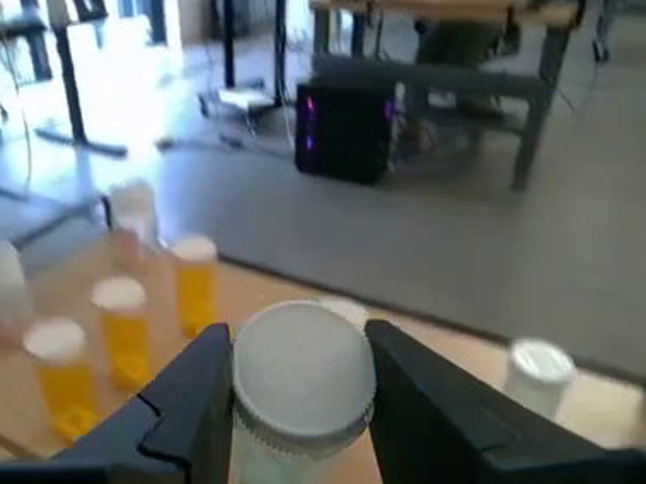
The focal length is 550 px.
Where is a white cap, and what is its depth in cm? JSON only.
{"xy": [57, 334], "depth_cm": 26.9}
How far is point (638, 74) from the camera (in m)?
4.39
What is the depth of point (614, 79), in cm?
428.9
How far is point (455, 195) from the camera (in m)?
2.72
